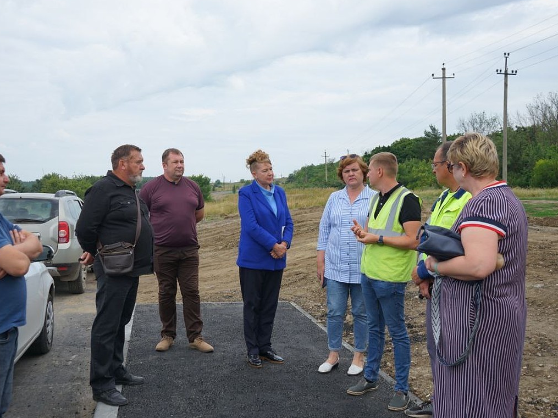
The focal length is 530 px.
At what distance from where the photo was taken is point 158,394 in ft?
14.7

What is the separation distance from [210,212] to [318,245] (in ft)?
104

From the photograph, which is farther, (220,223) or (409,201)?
(220,223)

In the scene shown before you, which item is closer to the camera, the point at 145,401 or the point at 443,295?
the point at 443,295

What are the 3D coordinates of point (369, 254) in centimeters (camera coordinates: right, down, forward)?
(75, 37, 440)

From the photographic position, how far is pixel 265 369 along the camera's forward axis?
5204 millimetres

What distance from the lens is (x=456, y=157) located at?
2728 mm

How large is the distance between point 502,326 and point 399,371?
190 cm

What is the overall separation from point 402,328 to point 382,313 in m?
0.24

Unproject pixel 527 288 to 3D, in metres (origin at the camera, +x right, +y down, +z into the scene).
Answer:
(4.01, 1.29, 8.67)

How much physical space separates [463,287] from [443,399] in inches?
24.4

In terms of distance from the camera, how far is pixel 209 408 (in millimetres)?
4204

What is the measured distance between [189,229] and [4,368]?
3.00 metres

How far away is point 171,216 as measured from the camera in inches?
224

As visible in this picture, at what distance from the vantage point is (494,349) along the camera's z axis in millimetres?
2596

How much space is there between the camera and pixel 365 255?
4451 millimetres

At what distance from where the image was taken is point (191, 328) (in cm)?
581

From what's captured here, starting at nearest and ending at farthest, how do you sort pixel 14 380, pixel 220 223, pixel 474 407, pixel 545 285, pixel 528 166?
pixel 474 407 → pixel 14 380 → pixel 545 285 → pixel 220 223 → pixel 528 166

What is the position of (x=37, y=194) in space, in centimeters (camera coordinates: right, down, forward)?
(-450, -27, 966)

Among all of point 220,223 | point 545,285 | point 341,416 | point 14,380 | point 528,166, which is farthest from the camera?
point 528,166

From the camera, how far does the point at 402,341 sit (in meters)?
4.33

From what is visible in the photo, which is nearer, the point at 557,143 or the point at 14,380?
the point at 14,380

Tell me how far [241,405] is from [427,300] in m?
1.86
